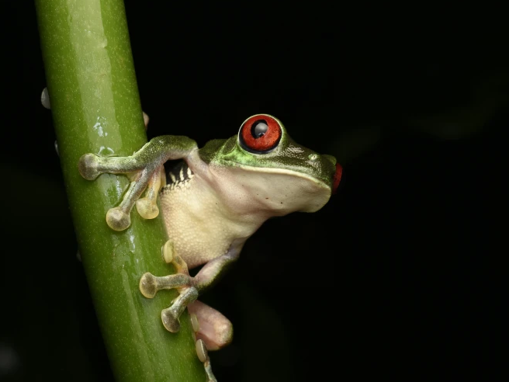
### How far back from the lens is the frog? A rough figure will do.
Close to 15 cm.

